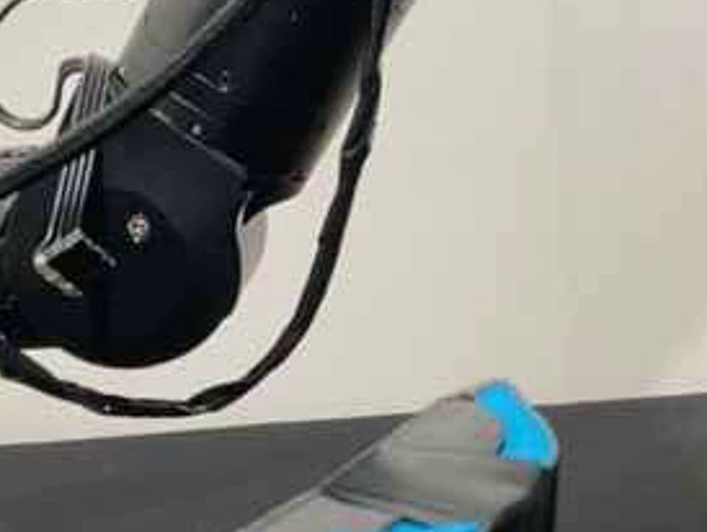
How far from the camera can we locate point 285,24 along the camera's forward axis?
0.28m

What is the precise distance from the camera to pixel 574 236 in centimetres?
73.1

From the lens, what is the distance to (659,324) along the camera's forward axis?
2.423ft

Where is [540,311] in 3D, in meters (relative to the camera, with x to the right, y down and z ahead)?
(0.123, 0.030, 0.738)

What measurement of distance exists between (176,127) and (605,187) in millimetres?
479

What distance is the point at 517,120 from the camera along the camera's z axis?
2.350 feet

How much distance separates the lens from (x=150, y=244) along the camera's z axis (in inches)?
11.54

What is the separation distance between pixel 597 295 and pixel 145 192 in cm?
49.7

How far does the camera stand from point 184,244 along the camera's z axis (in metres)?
0.29

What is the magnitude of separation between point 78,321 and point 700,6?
0.52 metres

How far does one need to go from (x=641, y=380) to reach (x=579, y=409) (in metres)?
0.05

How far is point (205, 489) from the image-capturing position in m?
0.66

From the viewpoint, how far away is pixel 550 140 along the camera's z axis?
717mm

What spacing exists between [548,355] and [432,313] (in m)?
0.08

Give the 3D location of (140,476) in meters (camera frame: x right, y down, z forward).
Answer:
(-0.130, 0.129, 0.685)

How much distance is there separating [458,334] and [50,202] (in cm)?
47.9

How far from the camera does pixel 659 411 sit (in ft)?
2.35

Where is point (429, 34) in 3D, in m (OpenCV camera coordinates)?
(0.047, -0.143, 0.702)
